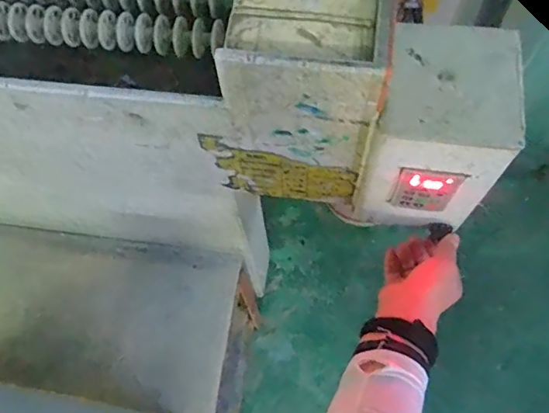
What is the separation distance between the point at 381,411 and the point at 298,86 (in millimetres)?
276

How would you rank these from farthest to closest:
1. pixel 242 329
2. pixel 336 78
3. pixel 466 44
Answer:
pixel 242 329
pixel 466 44
pixel 336 78

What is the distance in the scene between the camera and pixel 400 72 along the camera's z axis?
473 millimetres

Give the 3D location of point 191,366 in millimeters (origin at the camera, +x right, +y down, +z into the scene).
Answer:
(-141, 274, 863)

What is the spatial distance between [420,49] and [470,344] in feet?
4.155

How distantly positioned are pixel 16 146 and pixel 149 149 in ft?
0.645

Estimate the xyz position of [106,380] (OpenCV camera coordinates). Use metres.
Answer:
(-0.287, 0.296, 0.860)

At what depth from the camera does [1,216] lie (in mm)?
919

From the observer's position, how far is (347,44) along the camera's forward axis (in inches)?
16.85

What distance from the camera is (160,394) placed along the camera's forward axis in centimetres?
84.8

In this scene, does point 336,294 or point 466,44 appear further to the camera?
point 336,294

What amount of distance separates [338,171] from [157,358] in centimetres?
51.3

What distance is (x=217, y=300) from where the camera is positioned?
2.948 ft

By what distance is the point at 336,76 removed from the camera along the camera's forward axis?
414 millimetres

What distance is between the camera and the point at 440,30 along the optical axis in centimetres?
49.6

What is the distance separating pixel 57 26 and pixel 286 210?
1056 millimetres

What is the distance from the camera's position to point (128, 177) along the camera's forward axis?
2.279 feet

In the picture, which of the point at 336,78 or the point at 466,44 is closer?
the point at 336,78

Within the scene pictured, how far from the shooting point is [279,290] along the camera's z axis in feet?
4.701

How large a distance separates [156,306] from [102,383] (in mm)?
153

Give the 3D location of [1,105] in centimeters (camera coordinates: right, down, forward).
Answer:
(-29.3, -10.8, 54.2)

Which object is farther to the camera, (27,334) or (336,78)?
(27,334)

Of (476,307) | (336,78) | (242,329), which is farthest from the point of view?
(476,307)
